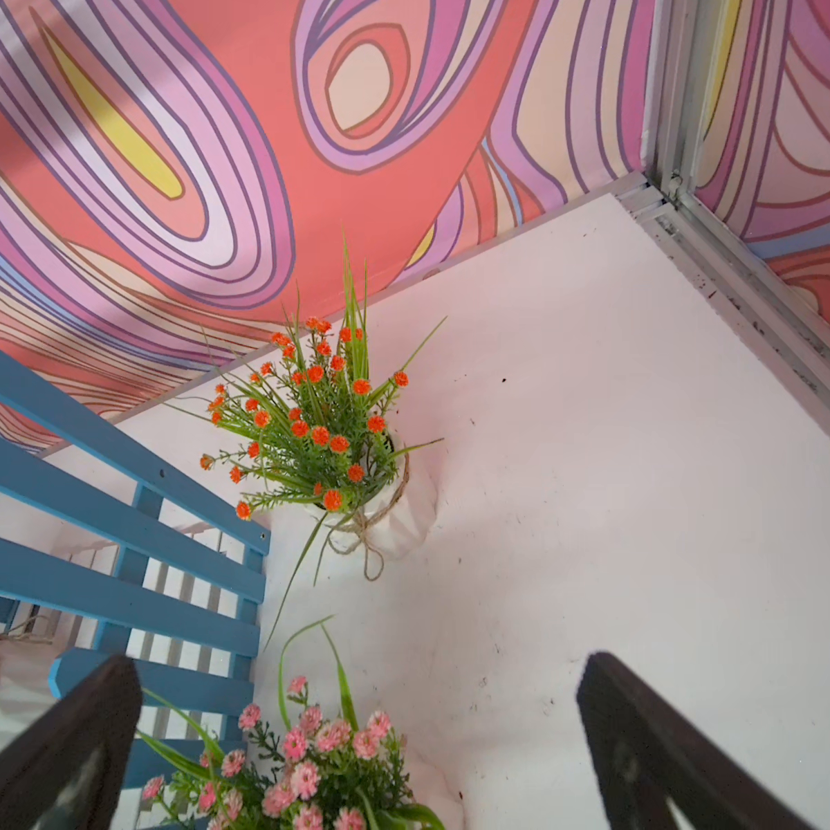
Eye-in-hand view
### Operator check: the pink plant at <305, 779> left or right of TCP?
left

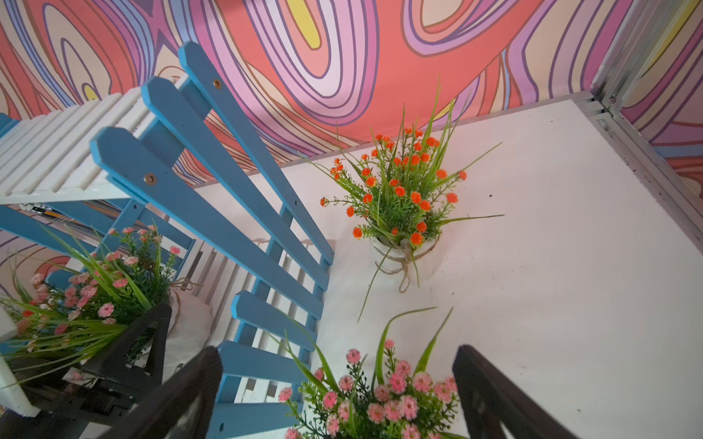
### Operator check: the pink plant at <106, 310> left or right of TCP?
left

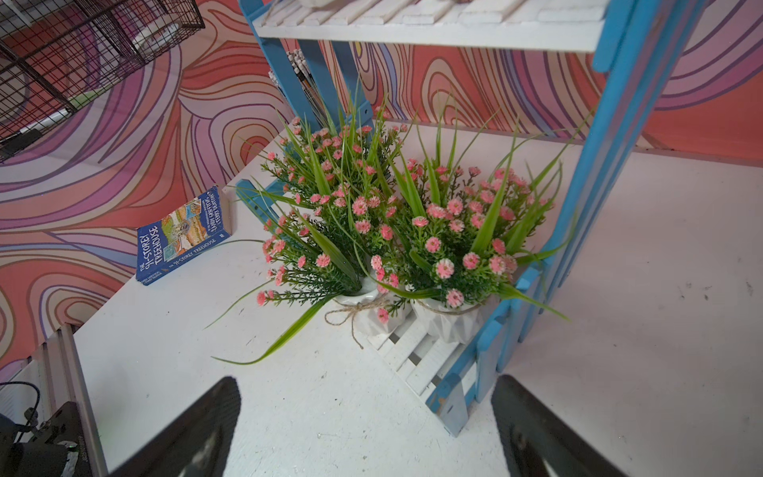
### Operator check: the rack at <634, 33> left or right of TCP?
right

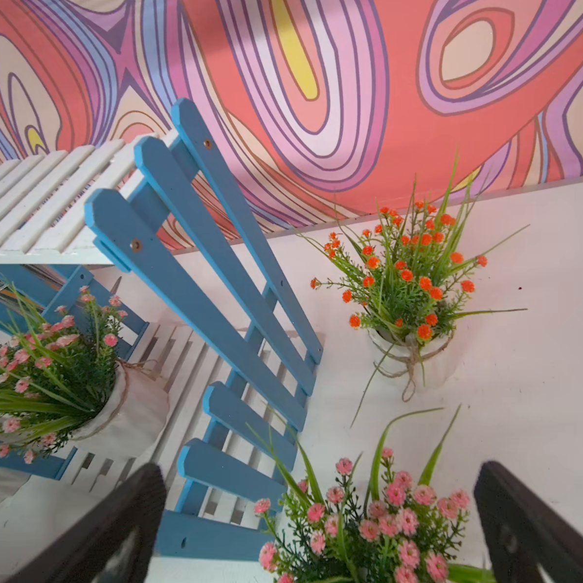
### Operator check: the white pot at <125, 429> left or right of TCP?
left

